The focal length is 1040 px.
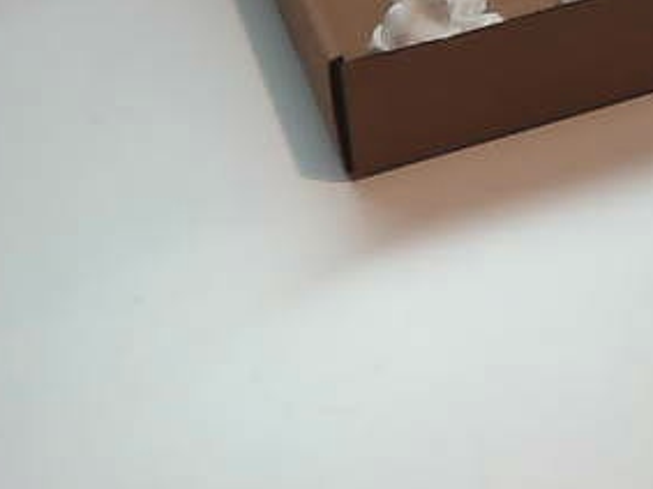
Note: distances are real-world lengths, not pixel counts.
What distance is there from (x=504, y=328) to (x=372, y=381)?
0.049 m

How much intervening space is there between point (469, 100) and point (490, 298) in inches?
2.82

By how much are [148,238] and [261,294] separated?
4.9 cm

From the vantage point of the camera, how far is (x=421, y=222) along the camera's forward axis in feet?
1.250

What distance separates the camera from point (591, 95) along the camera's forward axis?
39.4 centimetres

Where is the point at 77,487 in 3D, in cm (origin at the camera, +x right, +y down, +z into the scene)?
(-7.8, 7.7, 33.8)

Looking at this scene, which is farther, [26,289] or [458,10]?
[458,10]

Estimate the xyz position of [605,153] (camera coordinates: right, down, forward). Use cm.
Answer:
(10.6, -3.5, 39.1)

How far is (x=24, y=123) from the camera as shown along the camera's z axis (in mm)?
422

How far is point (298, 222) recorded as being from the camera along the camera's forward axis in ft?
1.265

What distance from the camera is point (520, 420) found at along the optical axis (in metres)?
0.335

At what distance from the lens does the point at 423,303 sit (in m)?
0.363

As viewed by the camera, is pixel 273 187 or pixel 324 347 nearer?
pixel 324 347

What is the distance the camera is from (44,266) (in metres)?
0.385

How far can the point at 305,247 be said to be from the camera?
1.246 ft

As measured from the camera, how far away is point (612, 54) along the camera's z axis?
1.237 feet

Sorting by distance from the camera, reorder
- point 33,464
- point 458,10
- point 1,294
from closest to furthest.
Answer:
point 33,464
point 1,294
point 458,10

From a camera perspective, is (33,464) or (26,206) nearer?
(33,464)

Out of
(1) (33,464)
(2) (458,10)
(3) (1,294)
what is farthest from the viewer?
(2) (458,10)

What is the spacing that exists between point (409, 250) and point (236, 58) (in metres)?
0.116

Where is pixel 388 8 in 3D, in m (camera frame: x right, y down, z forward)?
(0.026, -0.099, 0.439)

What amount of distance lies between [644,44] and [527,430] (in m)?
0.151

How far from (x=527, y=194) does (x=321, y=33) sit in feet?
0.320
